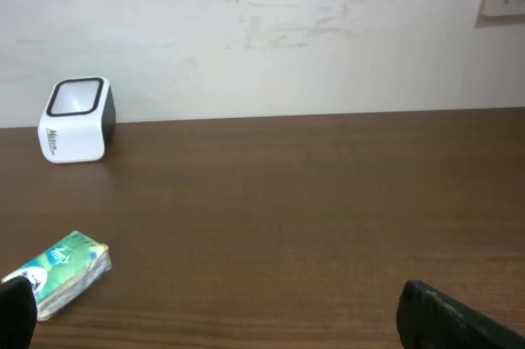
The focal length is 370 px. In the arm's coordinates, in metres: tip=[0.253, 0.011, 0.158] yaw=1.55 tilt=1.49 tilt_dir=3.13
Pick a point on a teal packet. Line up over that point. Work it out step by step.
Teal packet: pixel (61, 272)
Where the gripper would land: below the picture
Gap right in the picture ~ -0.139 m
Gap up in the picture ~ 0.156 m
Picture right, in the arm's axes = (cos(yaw), sin(yaw)) = (cos(1.55), sin(1.55)) = (0.021, 1.000)
Picture up, in the arm's axes = (-sin(yaw), cos(yaw)) = (-1.000, 0.021)
Move = gap right * picture right + gap up * picture up = -0.139 * (0.021, 1.000) + 0.156 * (-1.000, 0.021) = (-0.159, -0.136) m
Goal = tip + move = (0.253, 0.011) + (-0.159, -0.136) = (0.094, -0.125) m
Distance to move = sqrt((-0.159)**2 + (-0.136)**2) = 0.209 m
Lined up before the move (within 0.02 m)? 0.209 >= 0.02, so no
